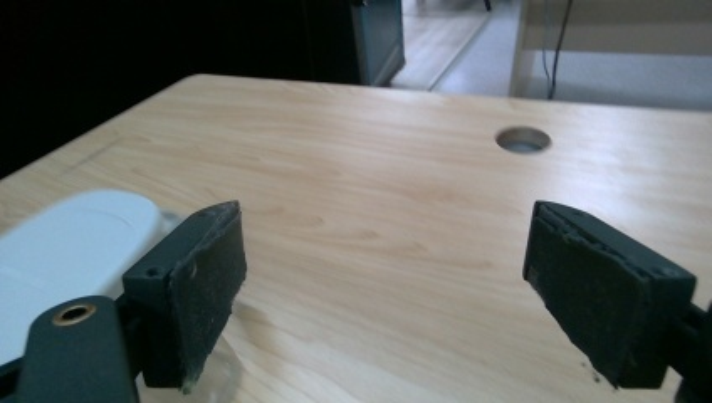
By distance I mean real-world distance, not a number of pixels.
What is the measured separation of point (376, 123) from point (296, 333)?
0.260 metres

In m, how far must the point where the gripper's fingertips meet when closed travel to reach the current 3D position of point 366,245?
0.164

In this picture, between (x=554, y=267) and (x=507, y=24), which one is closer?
(x=554, y=267)

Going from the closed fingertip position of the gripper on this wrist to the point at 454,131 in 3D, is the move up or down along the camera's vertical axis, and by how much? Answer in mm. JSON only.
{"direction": "up", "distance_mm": 79}

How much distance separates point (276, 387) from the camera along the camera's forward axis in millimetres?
204

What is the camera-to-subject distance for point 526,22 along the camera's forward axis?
4.118 ft

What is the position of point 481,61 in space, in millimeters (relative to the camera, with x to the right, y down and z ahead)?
(718, -799, 2077)

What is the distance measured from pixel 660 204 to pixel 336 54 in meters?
1.317

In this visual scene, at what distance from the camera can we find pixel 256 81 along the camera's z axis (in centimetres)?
56.7

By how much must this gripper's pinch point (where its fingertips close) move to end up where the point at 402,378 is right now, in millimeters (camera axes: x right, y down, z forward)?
(17, 90, 85)

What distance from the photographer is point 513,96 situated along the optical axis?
144.0cm

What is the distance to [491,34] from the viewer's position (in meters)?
2.403

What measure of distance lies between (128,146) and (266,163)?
209mm

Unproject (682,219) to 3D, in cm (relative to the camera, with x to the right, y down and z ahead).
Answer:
(22.7, 1.3, 25.1)

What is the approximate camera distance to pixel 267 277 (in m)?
0.265

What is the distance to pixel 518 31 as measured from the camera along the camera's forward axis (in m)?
1.287

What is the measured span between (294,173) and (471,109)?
209 mm

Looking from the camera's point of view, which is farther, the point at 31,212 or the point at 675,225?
the point at 31,212

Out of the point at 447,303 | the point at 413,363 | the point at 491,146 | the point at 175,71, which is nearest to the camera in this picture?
the point at 413,363

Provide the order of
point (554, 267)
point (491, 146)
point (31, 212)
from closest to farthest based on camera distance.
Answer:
point (554, 267)
point (491, 146)
point (31, 212)

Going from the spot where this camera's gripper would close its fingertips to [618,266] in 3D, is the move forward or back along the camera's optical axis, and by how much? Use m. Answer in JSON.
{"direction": "back", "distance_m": 0.048}

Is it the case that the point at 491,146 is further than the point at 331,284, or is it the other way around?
the point at 491,146

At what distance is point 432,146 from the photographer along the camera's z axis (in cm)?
36.3

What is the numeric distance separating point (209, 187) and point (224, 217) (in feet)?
0.987

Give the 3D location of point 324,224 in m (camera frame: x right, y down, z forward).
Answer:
(-0.025, 0.019, 0.299)

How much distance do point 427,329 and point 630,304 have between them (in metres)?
0.165

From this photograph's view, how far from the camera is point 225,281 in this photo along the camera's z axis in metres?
0.084
